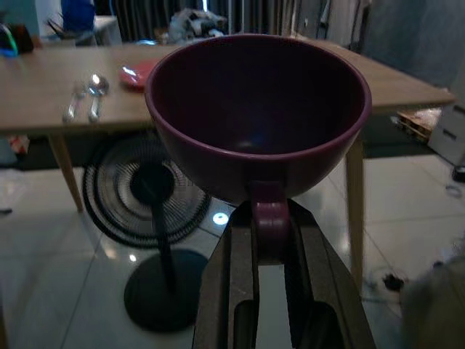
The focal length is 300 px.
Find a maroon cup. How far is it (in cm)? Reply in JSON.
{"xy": [257, 114], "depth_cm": 16.2}
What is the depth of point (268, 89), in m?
0.154
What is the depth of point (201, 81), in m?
0.143
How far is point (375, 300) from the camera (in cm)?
96.5
